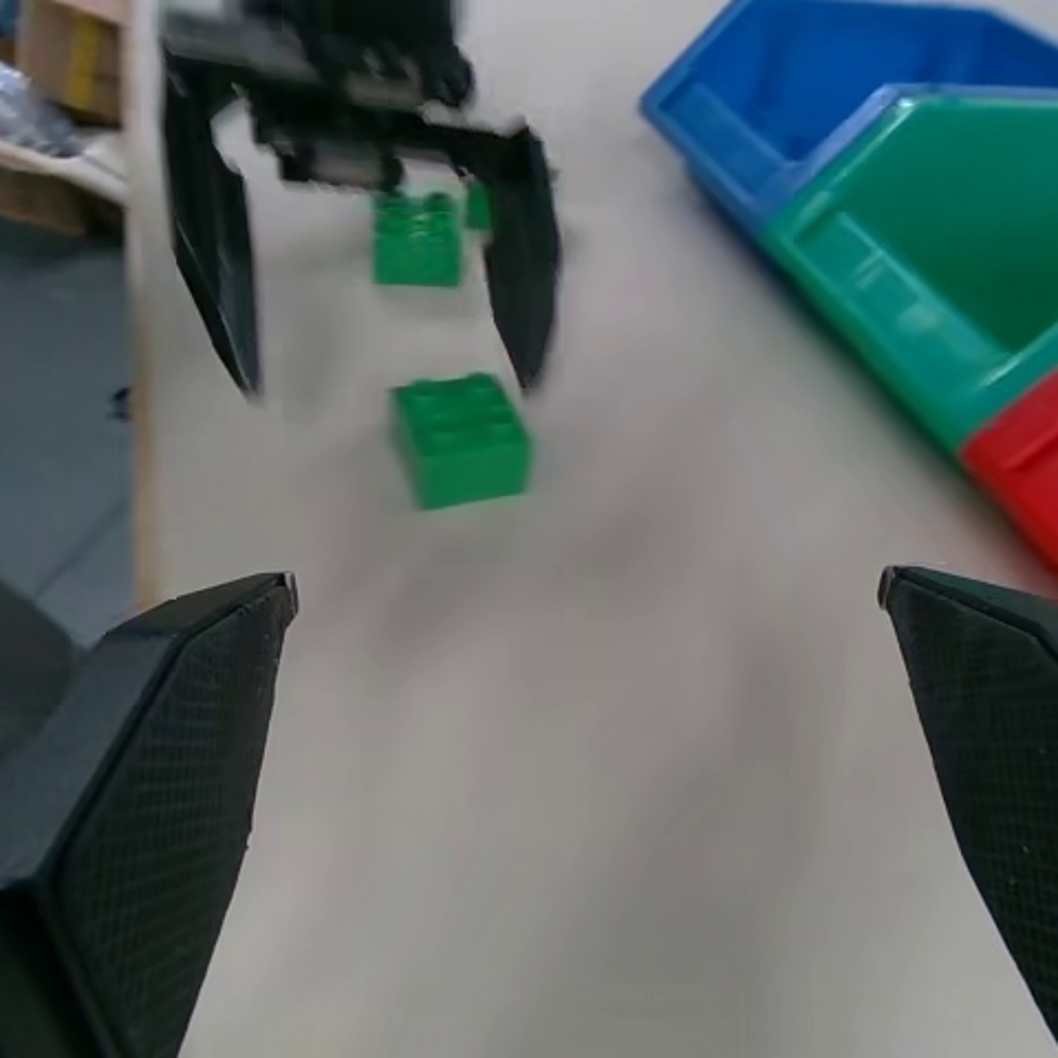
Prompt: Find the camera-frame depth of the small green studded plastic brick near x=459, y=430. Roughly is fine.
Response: The depth is 9 in.

